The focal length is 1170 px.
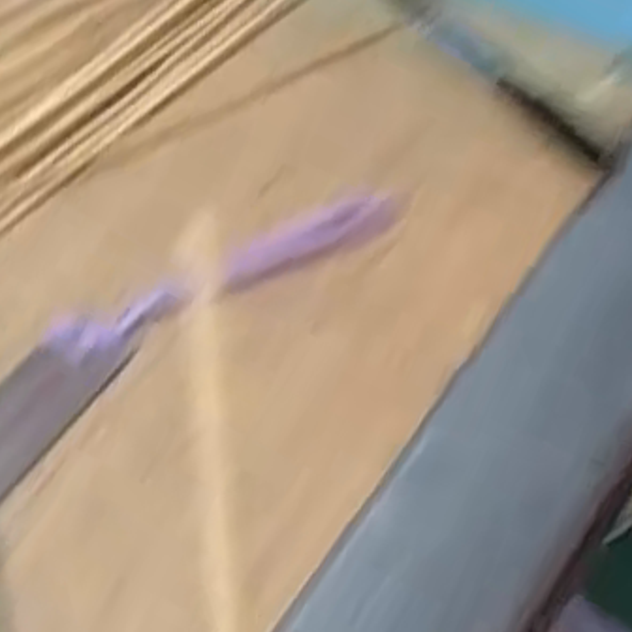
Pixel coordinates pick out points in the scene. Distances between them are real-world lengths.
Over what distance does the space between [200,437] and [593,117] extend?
0.183 metres

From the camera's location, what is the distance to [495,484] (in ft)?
1.116

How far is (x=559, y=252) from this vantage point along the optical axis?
39.0 centimetres

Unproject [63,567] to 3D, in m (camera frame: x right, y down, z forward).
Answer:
(-0.074, 0.074, 0.336)

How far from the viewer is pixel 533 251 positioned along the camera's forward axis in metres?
0.393

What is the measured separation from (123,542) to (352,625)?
75 millimetres

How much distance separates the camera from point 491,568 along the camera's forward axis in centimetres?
32.9

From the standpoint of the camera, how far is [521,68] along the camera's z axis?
437mm

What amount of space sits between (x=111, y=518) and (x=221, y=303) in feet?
0.268

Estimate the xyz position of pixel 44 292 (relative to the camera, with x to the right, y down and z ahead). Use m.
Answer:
(-0.091, -0.008, 0.385)

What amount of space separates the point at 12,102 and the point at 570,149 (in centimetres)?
20.5

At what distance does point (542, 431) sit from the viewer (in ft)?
1.155

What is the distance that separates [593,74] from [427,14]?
68 mm

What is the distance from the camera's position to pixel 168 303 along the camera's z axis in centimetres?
38.5

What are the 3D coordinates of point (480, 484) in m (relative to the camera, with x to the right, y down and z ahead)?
(0.048, 0.049, 0.339)

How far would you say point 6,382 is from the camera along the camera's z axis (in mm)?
368

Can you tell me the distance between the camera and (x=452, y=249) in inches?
15.66

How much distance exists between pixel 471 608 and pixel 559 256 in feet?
0.413
